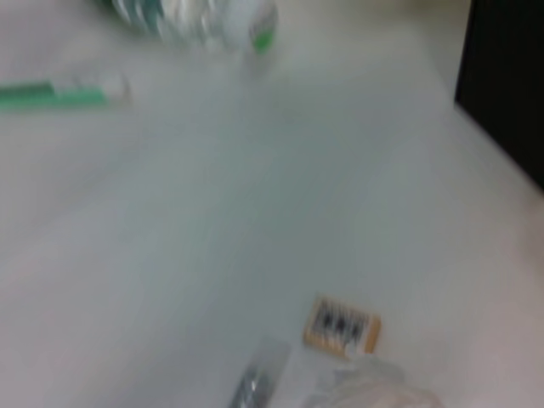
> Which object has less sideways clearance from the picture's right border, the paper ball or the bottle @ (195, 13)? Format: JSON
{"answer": "the paper ball"}
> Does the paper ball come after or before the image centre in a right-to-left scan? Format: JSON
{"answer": "before"}
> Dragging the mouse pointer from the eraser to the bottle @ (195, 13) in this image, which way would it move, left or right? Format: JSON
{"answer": "left"}
